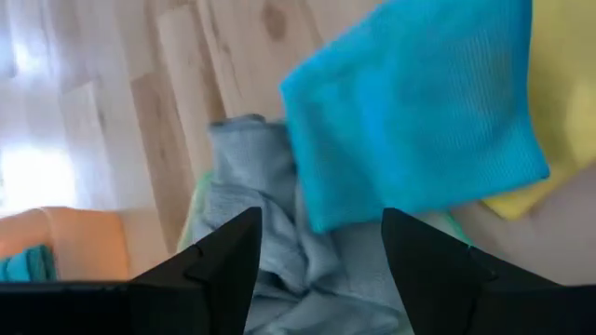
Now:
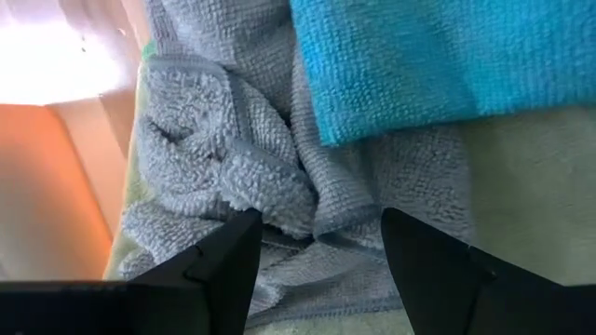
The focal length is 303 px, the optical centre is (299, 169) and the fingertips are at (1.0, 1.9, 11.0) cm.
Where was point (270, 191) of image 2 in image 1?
[284, 259]
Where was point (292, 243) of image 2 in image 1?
[294, 296]
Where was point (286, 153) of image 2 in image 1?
[292, 239]
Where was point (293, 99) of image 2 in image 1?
[296, 210]
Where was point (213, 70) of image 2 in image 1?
[253, 194]
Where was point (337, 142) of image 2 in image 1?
[321, 230]
